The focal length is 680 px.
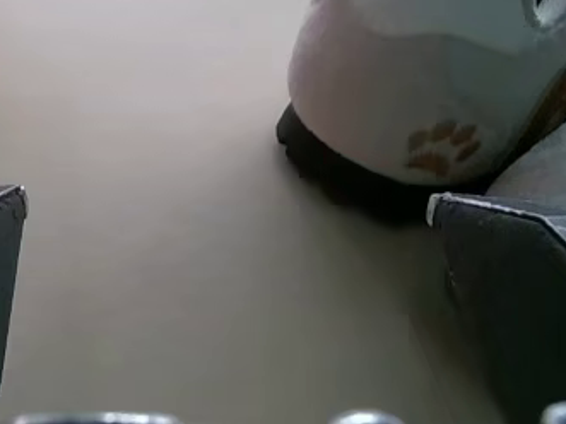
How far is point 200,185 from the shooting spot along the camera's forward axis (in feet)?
0.56

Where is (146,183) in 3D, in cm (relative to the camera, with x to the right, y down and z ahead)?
(-3.5, -0.7, 16.7)

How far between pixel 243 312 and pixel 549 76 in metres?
0.08

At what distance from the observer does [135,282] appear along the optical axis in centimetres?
14.5

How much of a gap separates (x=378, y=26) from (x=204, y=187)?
0.06 meters

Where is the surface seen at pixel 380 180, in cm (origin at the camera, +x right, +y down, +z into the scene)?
(2.4, -0.8, 17.3)

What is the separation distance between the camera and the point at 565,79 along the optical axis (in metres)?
0.15

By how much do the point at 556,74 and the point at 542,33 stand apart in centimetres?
1.1

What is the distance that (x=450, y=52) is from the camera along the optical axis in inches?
5.73

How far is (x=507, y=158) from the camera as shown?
0.17 m

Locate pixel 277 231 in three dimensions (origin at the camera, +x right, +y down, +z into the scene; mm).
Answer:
(-2, 5, 167)

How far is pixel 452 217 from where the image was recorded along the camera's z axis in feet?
0.34

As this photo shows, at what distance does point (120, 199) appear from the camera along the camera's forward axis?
162 mm

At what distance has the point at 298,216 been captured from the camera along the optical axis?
0.567 feet

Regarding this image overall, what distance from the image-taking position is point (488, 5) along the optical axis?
140 mm

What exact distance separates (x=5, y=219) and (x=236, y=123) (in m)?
0.11
